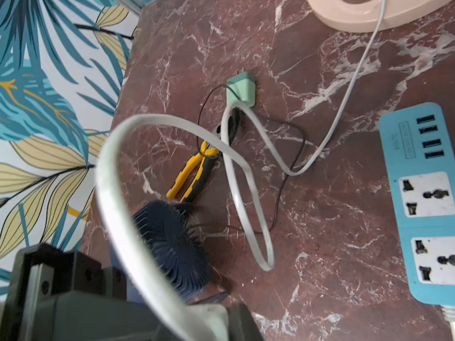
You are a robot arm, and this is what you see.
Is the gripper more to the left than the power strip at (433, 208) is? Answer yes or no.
yes
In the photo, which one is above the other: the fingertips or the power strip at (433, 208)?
the power strip at (433, 208)
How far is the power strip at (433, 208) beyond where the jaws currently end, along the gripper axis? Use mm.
127 millimeters
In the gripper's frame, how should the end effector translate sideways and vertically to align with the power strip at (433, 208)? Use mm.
right by 190 millimeters, down by 47 millimeters
